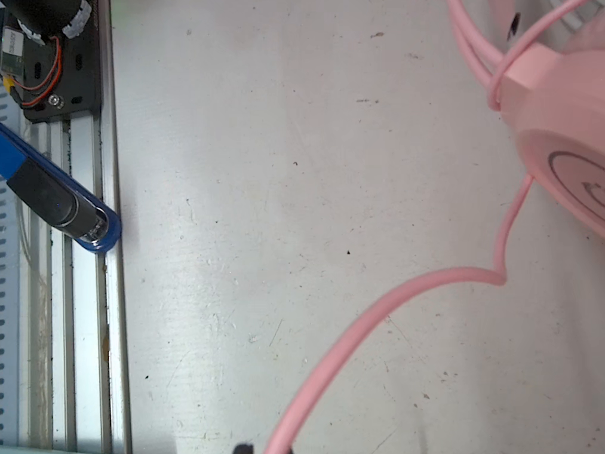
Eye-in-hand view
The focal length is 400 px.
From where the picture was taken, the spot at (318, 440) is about 11.4in away.
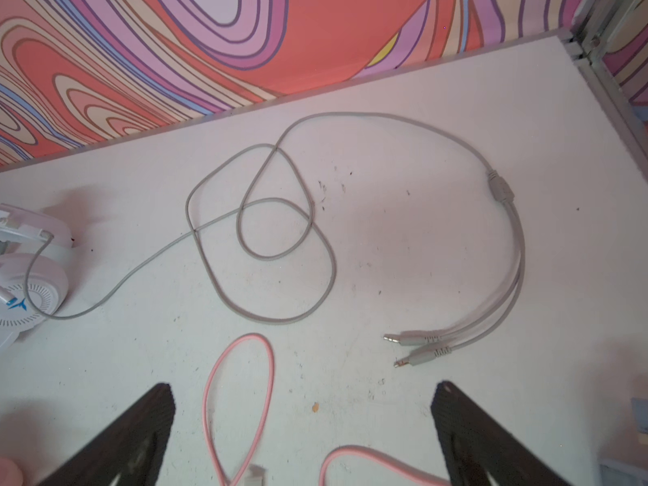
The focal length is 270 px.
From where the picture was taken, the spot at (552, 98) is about 12.8in away.
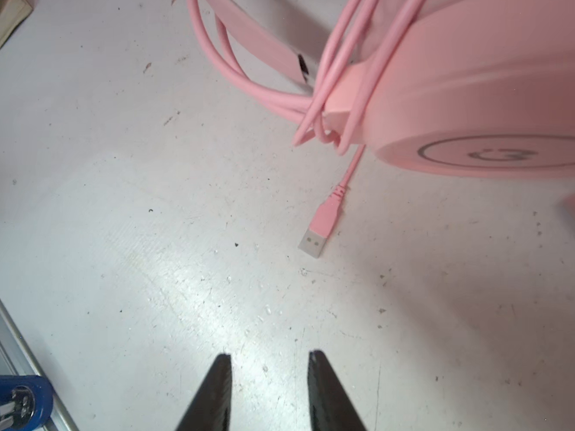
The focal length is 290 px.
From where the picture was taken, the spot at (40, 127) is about 10.4in away.
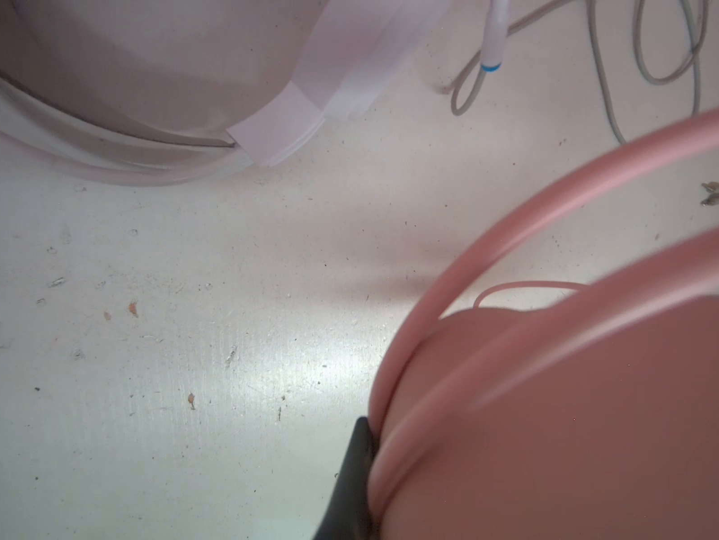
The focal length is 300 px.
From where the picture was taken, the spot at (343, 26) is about 4.1in away.
